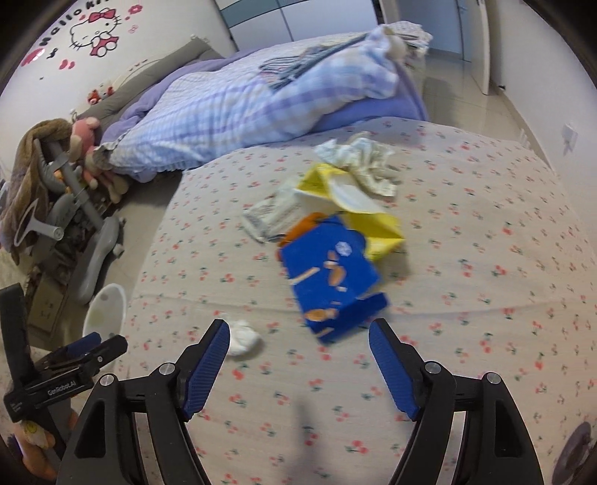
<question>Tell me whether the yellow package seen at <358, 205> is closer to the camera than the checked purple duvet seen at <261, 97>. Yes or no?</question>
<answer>yes</answer>
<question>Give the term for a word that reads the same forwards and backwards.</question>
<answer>A palindrome</answer>
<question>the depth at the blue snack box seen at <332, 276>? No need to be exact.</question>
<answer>approx. 8 inches</answer>
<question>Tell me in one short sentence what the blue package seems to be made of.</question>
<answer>It seems to be made of thin printed cardboard.</answer>
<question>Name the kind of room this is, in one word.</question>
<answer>Bedroom</answer>
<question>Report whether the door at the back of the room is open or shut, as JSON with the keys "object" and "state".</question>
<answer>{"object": "door", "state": "open"}</answer>
